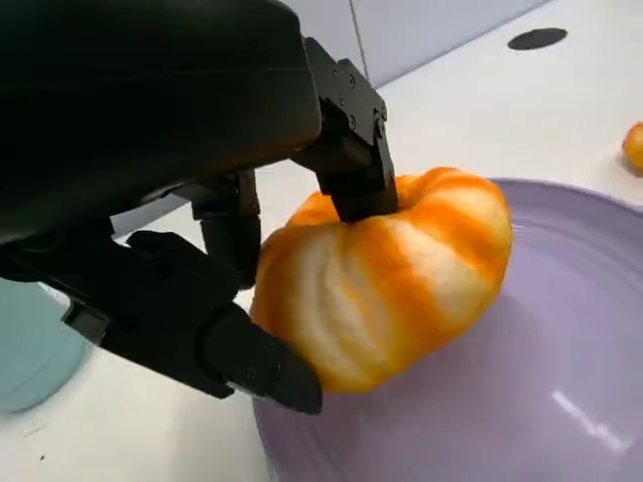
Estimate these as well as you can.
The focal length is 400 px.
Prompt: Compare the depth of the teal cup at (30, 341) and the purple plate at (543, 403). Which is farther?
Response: the teal cup

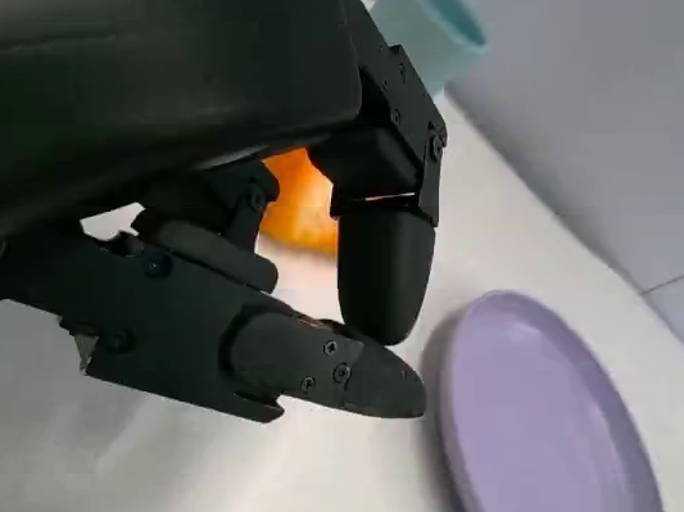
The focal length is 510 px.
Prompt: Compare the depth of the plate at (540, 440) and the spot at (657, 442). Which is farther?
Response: the spot at (657, 442)

